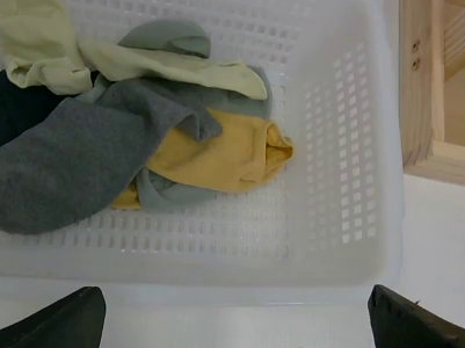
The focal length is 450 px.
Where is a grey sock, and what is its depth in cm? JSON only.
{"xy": [64, 169], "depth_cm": 35.0}
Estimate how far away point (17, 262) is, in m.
0.35
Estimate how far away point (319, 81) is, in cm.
40.7
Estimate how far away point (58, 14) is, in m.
0.36
